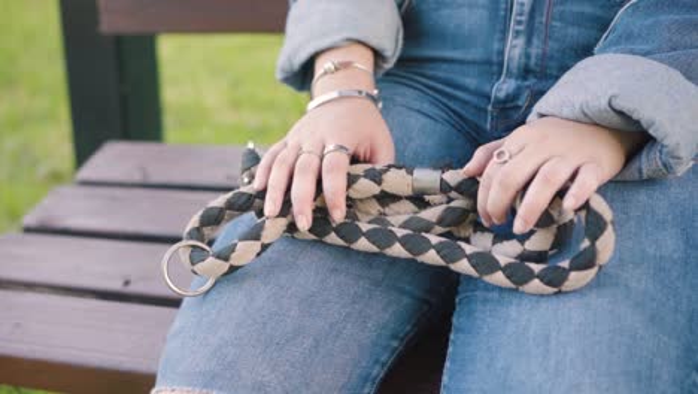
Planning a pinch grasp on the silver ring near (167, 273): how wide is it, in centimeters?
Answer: The silver ring near (167, 273): about 4.5 cm.
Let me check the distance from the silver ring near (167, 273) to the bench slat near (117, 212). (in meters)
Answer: 0.376 m
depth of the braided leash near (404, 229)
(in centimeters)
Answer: 117.5 cm or so.
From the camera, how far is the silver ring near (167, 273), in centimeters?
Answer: About 127.4 cm from the camera.
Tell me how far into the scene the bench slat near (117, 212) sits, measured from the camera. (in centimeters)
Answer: I'd say 163.3 cm.
